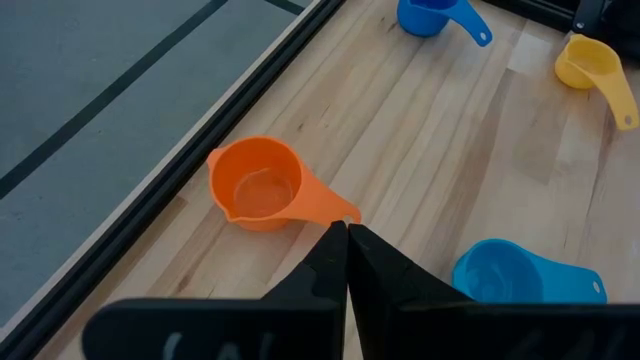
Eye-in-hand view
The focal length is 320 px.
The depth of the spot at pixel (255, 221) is 279 millimetres.
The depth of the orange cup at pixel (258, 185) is 345 millimetres.
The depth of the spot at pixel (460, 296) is 61 millimetres.
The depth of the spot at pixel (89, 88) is 1462 millimetres.
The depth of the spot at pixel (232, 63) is 1565 millimetres.
